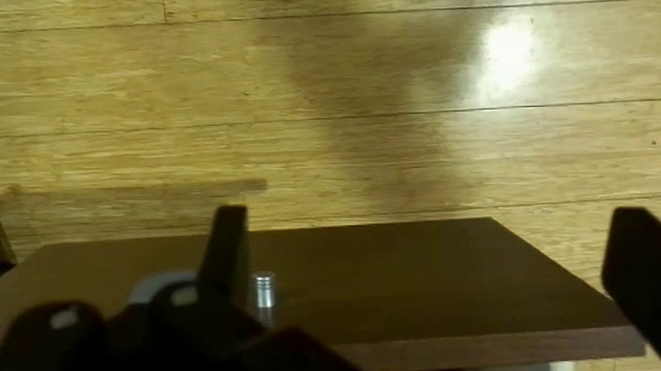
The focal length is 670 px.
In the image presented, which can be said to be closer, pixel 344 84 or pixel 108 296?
pixel 108 296

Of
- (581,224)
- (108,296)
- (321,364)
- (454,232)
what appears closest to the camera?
(321,364)

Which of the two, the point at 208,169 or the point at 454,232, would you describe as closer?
the point at 454,232

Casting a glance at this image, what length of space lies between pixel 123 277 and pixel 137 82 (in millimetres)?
509

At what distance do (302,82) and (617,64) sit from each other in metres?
0.43

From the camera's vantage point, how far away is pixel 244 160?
905 mm

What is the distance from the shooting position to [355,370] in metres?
0.09

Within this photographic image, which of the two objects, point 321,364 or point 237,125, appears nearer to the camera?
point 321,364

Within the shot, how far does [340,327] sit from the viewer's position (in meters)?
0.33

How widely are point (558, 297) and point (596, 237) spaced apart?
2.142 ft

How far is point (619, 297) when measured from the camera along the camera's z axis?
0.16 metres

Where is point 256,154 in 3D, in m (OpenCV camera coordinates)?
(-0.101, -0.042, 0.904)

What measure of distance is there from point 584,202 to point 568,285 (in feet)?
2.02

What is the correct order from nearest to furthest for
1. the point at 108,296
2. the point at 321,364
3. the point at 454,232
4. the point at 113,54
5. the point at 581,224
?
the point at 321,364, the point at 108,296, the point at 454,232, the point at 113,54, the point at 581,224

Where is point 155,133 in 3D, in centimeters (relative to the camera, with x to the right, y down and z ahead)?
(-23.7, -7.0, 88.8)

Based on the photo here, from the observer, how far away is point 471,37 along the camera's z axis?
35.30 inches

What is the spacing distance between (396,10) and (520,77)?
0.633 feet

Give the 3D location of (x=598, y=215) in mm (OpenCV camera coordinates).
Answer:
(374, 41, 956)

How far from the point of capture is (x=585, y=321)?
330 mm

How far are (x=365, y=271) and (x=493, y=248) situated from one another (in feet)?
0.32

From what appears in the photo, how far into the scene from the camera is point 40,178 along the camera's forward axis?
889 millimetres

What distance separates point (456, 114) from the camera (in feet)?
3.00

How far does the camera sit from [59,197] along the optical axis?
2.942ft
